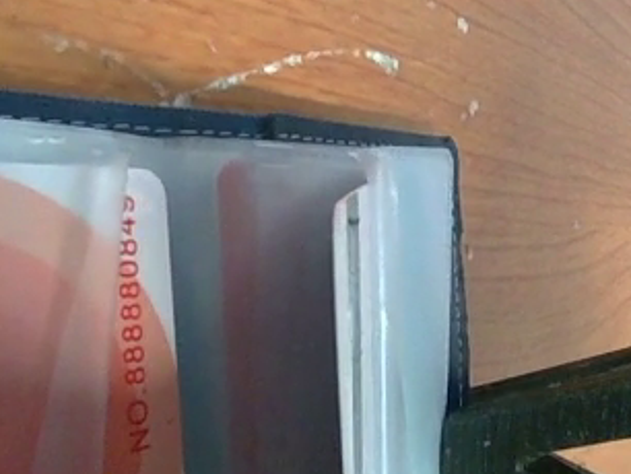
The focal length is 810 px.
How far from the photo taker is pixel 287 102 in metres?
0.129

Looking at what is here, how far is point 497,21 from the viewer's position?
190 mm

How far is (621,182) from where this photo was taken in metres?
0.257

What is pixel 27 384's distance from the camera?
0.084 m

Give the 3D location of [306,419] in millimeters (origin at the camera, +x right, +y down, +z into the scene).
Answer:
(-1, 26, 113)

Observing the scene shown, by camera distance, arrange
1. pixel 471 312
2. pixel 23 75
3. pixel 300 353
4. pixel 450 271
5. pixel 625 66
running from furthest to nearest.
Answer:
pixel 625 66 → pixel 471 312 → pixel 450 271 → pixel 300 353 → pixel 23 75

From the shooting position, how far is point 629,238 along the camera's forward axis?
0.260m

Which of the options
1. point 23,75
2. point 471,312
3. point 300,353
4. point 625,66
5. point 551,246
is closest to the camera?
point 23,75

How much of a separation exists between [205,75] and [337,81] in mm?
31

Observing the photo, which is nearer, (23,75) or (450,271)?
(23,75)

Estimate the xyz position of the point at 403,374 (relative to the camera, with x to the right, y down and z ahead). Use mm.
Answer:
(14, 22, 131)

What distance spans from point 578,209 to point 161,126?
5.97 inches

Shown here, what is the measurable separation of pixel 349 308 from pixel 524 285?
98 millimetres

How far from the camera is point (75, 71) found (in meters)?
0.098

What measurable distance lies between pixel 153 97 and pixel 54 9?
0.055 ft

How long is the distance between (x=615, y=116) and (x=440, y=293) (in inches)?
5.63

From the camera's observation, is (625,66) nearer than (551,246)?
No

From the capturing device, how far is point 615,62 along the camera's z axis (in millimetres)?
256

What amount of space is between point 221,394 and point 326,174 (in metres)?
0.035

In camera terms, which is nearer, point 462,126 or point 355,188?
point 355,188

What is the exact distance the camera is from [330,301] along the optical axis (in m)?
0.116

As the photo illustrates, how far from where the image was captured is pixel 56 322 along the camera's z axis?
0.285 ft

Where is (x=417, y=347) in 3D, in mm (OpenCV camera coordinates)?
(17, 19, 135)
